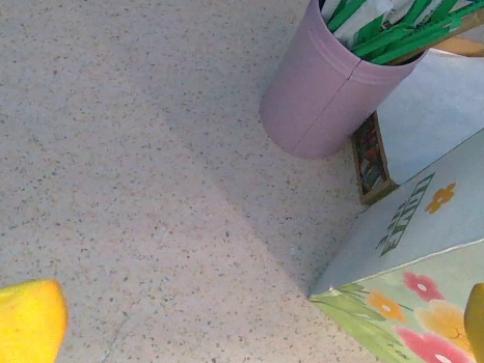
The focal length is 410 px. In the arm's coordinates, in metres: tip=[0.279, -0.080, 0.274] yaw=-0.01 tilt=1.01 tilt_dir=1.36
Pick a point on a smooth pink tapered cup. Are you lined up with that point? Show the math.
Smooth pink tapered cup: pixel (324, 91)
Where the gripper would land if it went straight down: (164, 357)
Gap right in the picture ≈ 0.099 m
Gap up in the picture ≈ 0.198 m
Picture right, in the arm's axes = (cos(yaw), sin(yaw)) = (cos(-0.01), sin(-0.01)) = (1.000, -0.010)
Picture up, in the arm's axes = (-sin(yaw), cos(yaw)) = (0.010, 1.000)
Move = gap right × picture right + gap up × picture up = 0.099 × (1.000, -0.010) + 0.198 × (0.010, 1.000) = (0.101, 0.197) m
New position = tip + move = (0.279, -0.080) + (0.101, 0.197) = (0.380, 0.117) m
Length of the move = √(0.101² + 0.197²) = 0.221 m
Lined up (within 0.02 m)? 0.221 ≥ 0.02, so no
